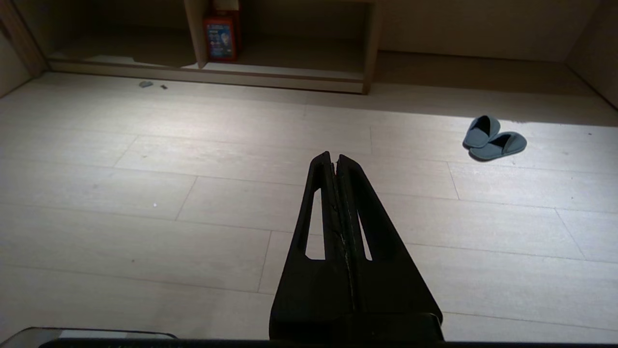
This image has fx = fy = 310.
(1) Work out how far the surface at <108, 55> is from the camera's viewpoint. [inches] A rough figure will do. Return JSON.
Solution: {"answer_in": 62}
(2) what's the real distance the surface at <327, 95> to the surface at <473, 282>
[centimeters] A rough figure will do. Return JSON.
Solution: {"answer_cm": 100}
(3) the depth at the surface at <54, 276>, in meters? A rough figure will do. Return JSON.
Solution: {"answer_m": 0.80}
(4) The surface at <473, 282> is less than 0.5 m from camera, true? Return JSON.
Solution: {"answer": false}
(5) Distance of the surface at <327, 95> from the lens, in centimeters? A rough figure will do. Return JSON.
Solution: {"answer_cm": 149}
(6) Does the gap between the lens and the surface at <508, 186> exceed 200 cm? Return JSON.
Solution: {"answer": false}
